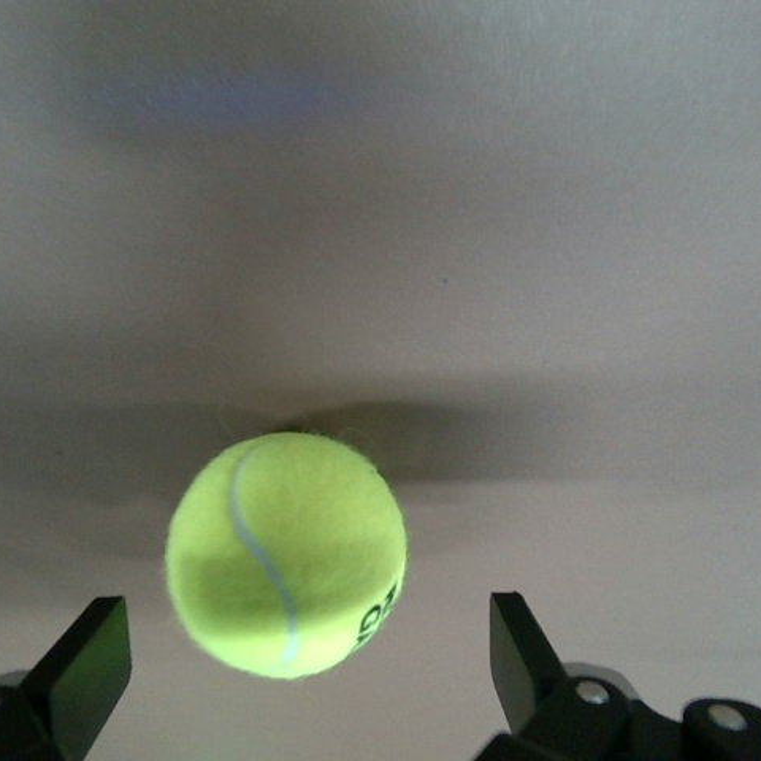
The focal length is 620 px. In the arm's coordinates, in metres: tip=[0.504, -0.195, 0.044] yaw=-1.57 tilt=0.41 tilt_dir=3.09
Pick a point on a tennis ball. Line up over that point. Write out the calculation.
Tennis ball: pixel (286, 558)
Where the gripper would land: (310, 606)
Offset right in the image ≈ -0.005 m
Offset up in the image ≈ 0.020 m
Image right, in the arm's axes = (cos(yaw), sin(yaw)) = (cos(-1.57), sin(-1.57)) = (0.001, -1.000)
Image up, in the arm's axes = (-sin(yaw), cos(yaw)) = (1.000, 0.001)
Move = offset right × image right + offset up × image up = -0.005 × (0.001, -1.000) + 0.020 × (1.000, 0.001) = (0.020, 0.005) m
New position = tip + move = (0.504, -0.195) + (0.020, 0.005) = (0.524, -0.190) m
Distance to move = √(0.020² + 0.005²) = 0.021 m
Lined up before moving (within 0.02 m)? 0.021 ≥ 0.02, so no
